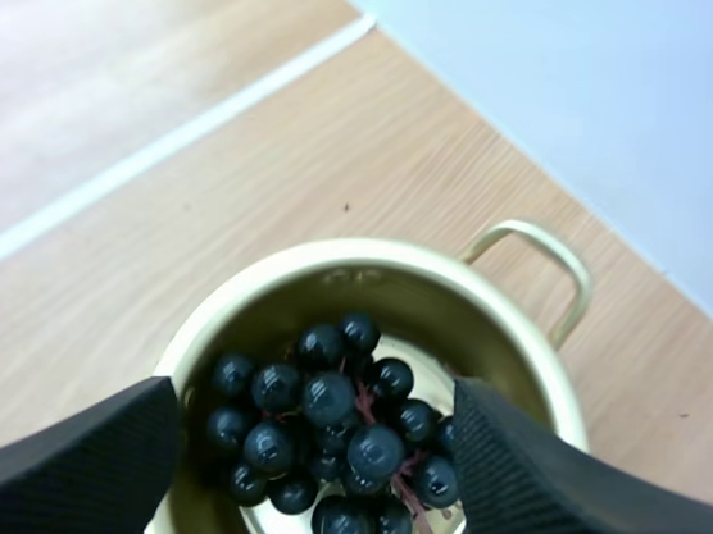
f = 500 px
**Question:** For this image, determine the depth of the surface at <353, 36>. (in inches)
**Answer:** I'd estimate 14 inches.

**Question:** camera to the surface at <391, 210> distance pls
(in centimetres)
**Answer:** Around 30 centimetres.

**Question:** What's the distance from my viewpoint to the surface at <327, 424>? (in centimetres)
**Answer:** I'd estimate 17 centimetres.

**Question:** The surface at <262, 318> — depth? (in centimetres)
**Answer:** Looks like 21 centimetres.

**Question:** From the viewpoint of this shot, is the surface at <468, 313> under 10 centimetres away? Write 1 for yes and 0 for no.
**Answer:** 0

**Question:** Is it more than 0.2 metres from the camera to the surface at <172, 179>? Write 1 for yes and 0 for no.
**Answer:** 1

